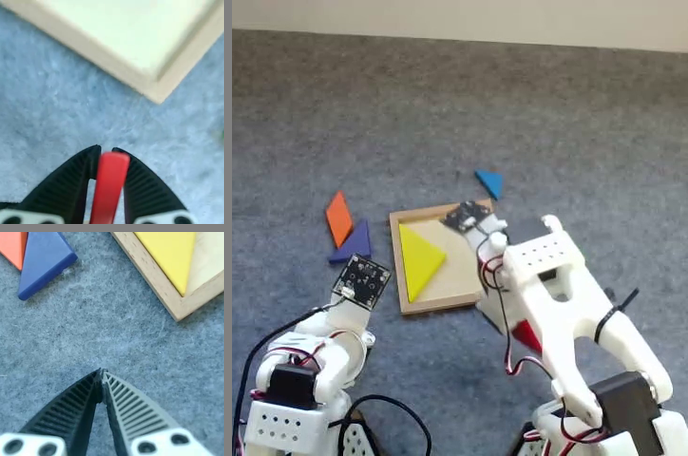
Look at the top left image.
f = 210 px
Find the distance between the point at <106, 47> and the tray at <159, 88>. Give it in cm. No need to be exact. 4 cm
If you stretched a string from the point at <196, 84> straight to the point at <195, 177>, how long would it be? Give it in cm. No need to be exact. 8 cm
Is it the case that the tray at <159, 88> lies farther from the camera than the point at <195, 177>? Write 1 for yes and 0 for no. 0
